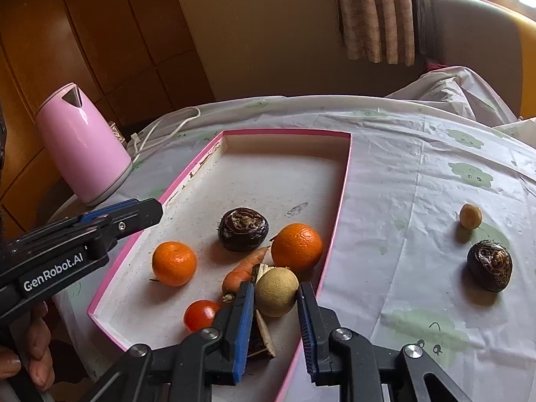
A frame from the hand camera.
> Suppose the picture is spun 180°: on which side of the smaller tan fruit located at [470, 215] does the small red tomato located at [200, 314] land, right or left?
right
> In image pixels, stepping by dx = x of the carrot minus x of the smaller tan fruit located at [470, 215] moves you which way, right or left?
left
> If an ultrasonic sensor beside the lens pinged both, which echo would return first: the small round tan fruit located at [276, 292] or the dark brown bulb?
the small round tan fruit
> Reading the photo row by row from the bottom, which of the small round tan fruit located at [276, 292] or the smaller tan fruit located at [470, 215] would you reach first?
the small round tan fruit
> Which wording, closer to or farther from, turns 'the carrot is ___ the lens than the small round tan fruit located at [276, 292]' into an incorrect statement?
closer to
